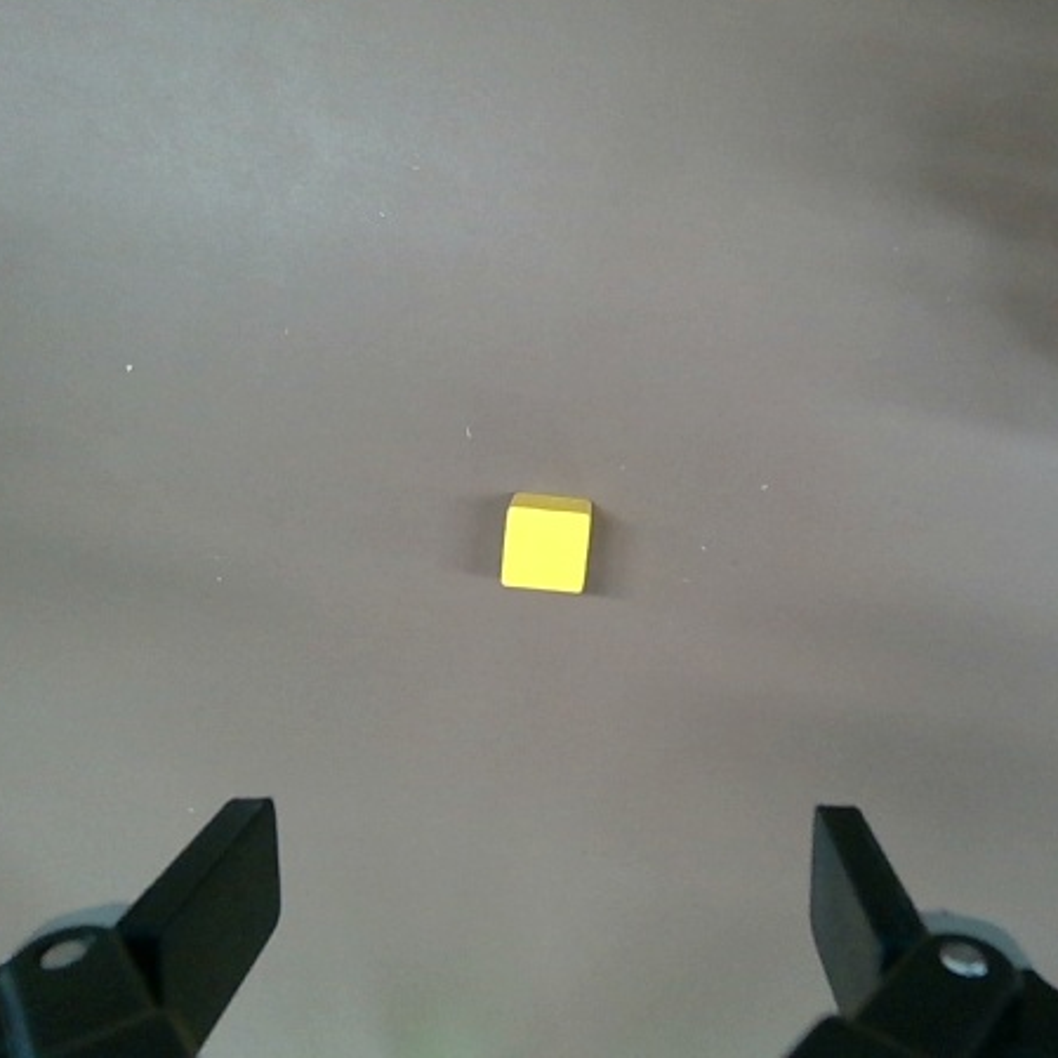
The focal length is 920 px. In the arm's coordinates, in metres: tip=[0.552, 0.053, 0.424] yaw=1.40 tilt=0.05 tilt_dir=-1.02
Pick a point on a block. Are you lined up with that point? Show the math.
Block: pixel (550, 547)
Spot straight below the gripper: (613, 490)
Offset right in the image: about -0.038 m
Offset up in the image: about -0.029 m
Image right, in the arm's axes = (cos(yaw), sin(yaw)) = (cos(1.40), sin(1.40)) = (0.170, 0.985)
Image up, in the arm's axes = (-sin(yaw), cos(yaw)) = (-0.985, 0.170)
Move = offset right * image right + offset up * image up = -0.038 * (0.170, 0.985) + (-0.029) * (-0.985, 0.170) = (0.022, -0.042) m
New position = tip + move = (0.552, 0.053) + (0.022, -0.042) = (0.574, 0.011) m
Length of the move = sqrt(0.022^2 + (-0.042)^2) = 0.047 m
Lined up (within 0.02 m)? 0.047 >= 0.02, so no
